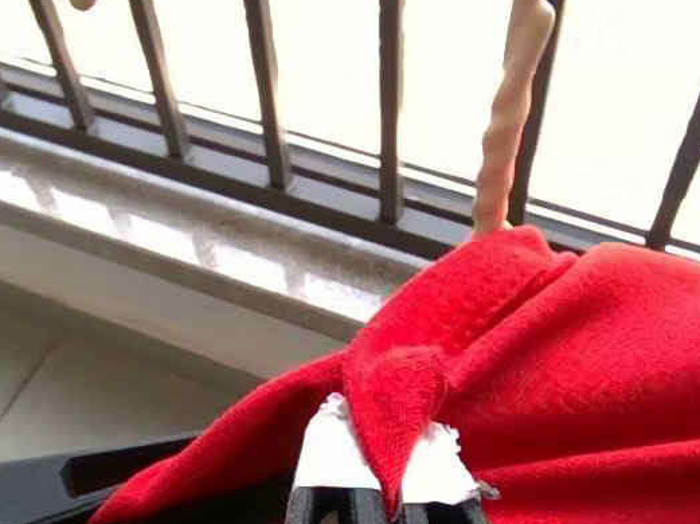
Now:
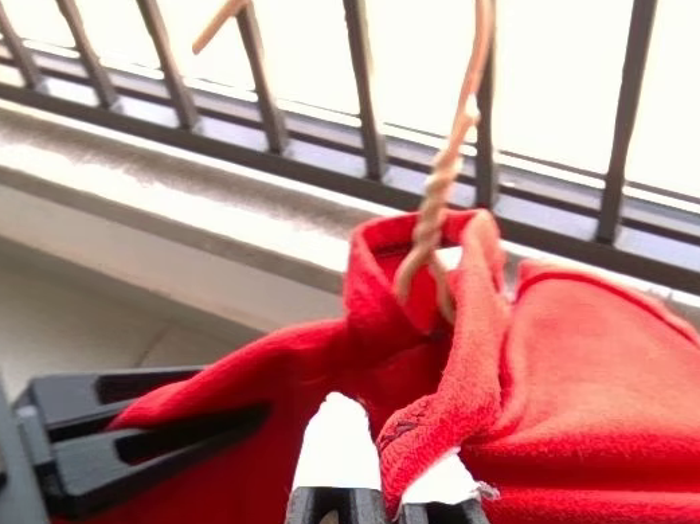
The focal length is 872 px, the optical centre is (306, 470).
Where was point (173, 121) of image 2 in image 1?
[69, 121]
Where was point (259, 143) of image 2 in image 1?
[159, 147]
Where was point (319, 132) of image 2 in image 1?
[220, 138]
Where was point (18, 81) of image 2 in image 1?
out of view
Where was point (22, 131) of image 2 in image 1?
out of view
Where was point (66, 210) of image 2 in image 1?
out of view
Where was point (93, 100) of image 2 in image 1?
out of view
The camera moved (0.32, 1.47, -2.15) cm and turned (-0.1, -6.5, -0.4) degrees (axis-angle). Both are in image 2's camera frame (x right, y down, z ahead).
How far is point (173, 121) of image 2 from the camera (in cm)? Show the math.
In image 1: (69, 121)
Lens distortion: small
With the camera's turn undone = (69, 121) rotated by (0.1, 6.5, 0.4) degrees = (175, 126)
Parallax in y = 126 - 121 = 5 px, too small to triangulate
Estimated depth ≈ 105.8 cm
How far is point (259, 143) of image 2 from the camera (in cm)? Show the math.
In image 1: (159, 147)
Lens distortion: small
With the camera's turn undone = (159, 147) rotated by (0.1, 6.5, 0.4) degrees = (261, 149)
Parallax in y = 149 - 143 = 6 px, too small to triangulate
Estimated depth ≈ 101.0 cm
